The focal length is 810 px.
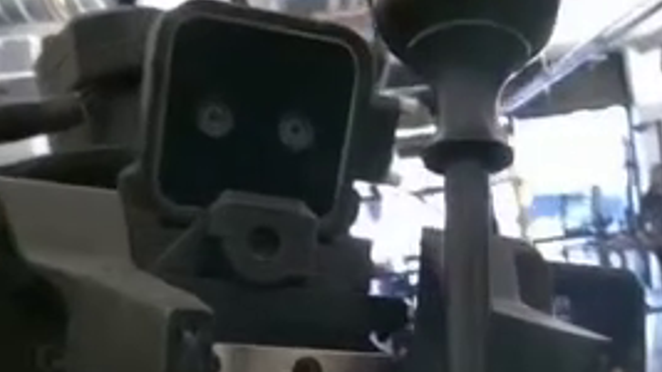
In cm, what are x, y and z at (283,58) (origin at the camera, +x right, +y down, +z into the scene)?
(-1.1, -2.9, 19.3)

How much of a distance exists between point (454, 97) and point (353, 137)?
8.4cm

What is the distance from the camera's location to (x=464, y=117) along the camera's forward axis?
0.108 metres

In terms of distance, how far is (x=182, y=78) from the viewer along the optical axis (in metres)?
0.185

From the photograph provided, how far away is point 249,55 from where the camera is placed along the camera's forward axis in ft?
0.625

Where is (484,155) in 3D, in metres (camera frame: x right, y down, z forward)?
(0.021, -0.004, 0.107)

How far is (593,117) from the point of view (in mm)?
4969

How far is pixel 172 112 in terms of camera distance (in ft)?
0.600

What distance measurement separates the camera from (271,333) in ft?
0.546

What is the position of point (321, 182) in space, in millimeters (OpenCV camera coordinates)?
(-2, 0, 191)

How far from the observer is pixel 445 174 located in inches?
4.23

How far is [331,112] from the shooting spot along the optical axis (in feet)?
0.640

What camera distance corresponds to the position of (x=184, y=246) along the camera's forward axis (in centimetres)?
16.5
